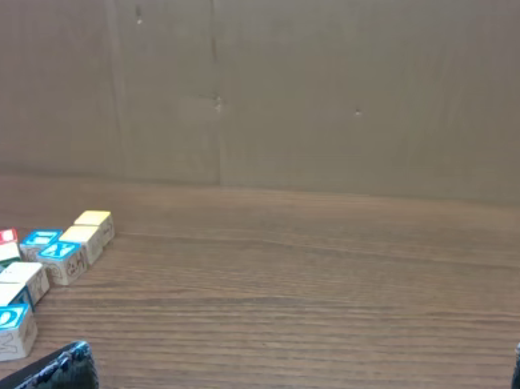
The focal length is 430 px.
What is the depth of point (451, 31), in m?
0.529
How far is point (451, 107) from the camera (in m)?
0.568
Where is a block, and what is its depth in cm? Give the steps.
Location: (7, 331)
Edges: (2, 307), (9, 359)
Span in the image = √((9 − 2)² + (359 − 307)²) = 52 px
Real span ≈ 3.9 cm
Distance = focal length × real span / span in the image = 430 × 3.9 / 52 = 32.2 cm
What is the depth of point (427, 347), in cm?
35.6
